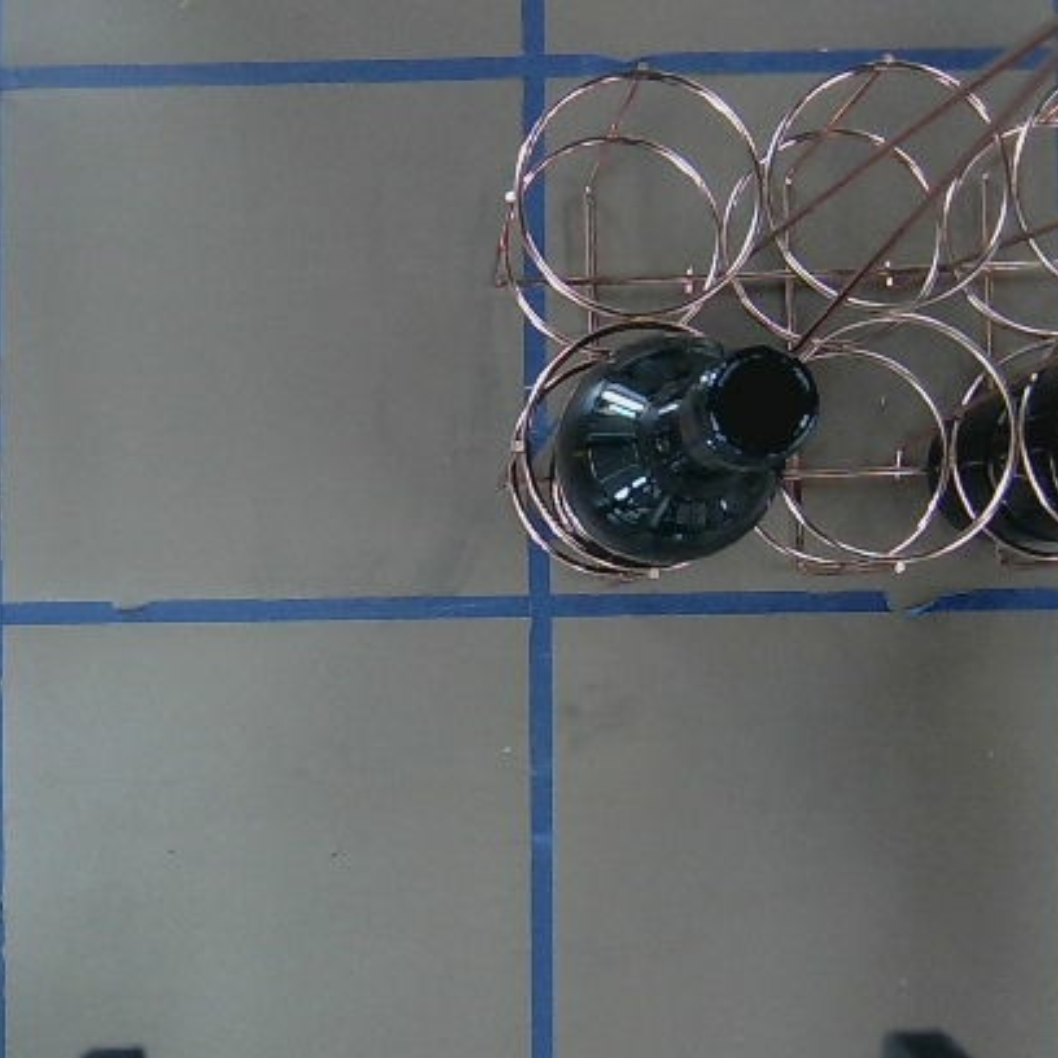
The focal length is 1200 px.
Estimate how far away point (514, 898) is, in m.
0.533
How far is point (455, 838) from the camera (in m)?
0.533
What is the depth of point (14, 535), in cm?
53.4
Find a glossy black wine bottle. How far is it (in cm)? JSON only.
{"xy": [680, 429], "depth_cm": 31.6}
